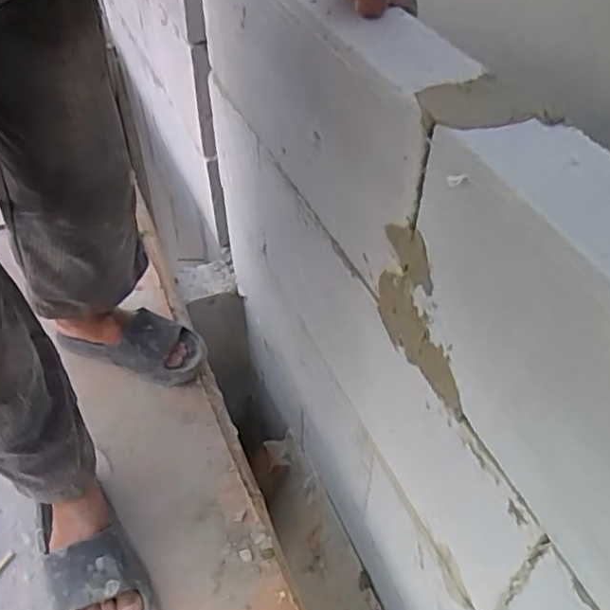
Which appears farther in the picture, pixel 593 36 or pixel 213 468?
pixel 213 468

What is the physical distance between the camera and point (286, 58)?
709 mm

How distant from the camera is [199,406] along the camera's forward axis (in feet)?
3.195

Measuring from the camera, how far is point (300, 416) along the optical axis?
3.598 feet

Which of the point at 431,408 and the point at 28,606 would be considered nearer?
the point at 431,408

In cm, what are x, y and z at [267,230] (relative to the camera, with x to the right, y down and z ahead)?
(-5.7, -10.5, 95.8)

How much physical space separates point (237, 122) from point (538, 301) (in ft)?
2.129

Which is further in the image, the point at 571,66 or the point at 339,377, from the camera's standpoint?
the point at 339,377

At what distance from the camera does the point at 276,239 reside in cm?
92.9

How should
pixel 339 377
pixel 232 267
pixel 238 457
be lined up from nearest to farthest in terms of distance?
pixel 339 377, pixel 238 457, pixel 232 267

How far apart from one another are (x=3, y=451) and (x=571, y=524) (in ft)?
1.681

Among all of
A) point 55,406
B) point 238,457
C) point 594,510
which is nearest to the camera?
point 594,510

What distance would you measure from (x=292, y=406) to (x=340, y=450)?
242mm

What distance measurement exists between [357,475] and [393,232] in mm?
415

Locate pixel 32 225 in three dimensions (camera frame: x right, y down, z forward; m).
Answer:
(-0.321, -0.091, 0.745)

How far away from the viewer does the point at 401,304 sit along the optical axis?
23.19 inches

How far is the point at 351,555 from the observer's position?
0.987 metres

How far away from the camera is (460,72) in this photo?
0.528 m

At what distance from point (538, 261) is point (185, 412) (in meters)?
0.677

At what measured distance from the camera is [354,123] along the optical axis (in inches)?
23.34

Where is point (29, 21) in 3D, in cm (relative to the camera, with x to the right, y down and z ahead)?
(-21.0, -21.2, 50.2)

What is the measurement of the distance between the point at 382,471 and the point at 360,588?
0.306 metres

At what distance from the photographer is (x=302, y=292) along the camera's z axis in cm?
87.4
